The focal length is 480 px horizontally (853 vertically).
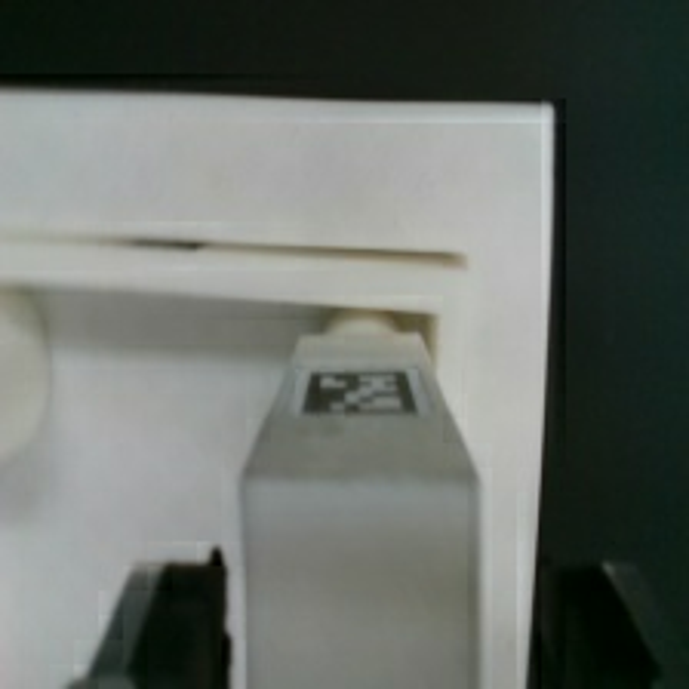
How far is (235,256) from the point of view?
0.394ft

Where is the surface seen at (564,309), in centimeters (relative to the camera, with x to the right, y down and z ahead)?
(6.5, -0.5, 14.7)

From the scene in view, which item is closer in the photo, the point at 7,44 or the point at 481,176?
the point at 481,176

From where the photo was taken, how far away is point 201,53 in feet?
0.468

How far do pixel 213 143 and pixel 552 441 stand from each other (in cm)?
11.1

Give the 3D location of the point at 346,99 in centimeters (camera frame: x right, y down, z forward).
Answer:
(-0.1, -4.0, 14.3)

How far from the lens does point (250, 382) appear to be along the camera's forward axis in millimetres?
149

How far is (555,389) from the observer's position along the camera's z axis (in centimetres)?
15.0

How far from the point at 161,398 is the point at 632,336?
14.4 cm

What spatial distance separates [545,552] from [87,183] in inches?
5.68

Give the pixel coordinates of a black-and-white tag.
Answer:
[361, 392]

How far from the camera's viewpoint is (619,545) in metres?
0.154

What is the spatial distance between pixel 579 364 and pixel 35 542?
6.85 inches

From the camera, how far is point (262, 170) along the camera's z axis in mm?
117

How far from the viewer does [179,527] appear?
0.154 metres

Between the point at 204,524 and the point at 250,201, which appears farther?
the point at 204,524

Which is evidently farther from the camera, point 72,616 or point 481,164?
point 72,616

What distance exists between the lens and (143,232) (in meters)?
0.120
